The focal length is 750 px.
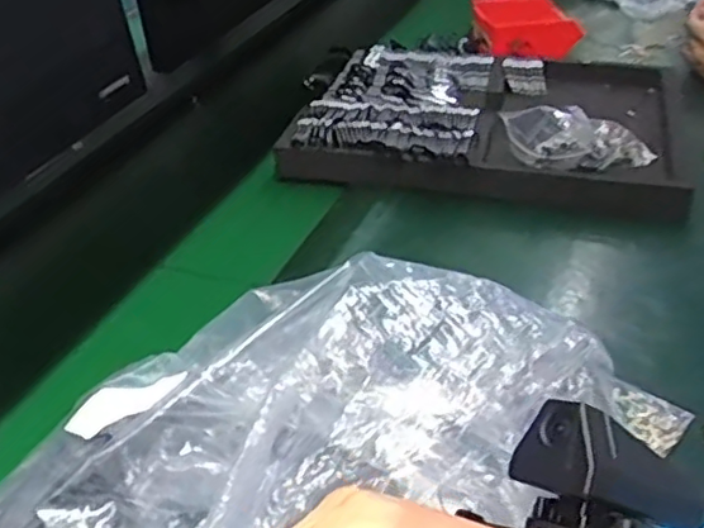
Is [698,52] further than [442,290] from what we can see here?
Yes

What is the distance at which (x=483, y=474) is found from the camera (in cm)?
33.0

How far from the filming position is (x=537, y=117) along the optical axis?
2.548 feet

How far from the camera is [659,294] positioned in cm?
66.4

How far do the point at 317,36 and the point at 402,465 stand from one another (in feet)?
4.68

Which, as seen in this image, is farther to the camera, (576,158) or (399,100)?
(399,100)

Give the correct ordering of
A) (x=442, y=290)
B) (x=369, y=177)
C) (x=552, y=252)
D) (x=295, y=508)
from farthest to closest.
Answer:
(x=369, y=177) → (x=552, y=252) → (x=442, y=290) → (x=295, y=508)

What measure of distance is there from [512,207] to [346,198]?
177 mm

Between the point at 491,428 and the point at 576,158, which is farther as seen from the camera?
the point at 576,158

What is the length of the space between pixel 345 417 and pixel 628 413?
0.28 m

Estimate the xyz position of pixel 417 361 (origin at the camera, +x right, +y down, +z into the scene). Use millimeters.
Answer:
(31, 46, 353)

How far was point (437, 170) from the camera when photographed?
2.566 ft

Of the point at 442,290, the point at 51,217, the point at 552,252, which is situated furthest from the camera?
the point at 51,217

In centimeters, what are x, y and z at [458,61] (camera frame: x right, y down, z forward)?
(14.0, -26.4, 98.1)

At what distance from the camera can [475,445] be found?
335 millimetres

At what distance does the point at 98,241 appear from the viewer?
3.072 feet

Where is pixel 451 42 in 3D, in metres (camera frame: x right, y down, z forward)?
(0.134, -0.299, 1.014)

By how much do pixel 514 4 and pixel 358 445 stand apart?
3.143ft

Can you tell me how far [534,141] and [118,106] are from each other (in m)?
0.50

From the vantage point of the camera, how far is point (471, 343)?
36.0cm

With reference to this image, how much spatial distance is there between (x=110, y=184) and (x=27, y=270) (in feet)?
0.48

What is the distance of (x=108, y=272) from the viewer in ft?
3.09

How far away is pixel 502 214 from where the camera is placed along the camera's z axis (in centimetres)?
77.3
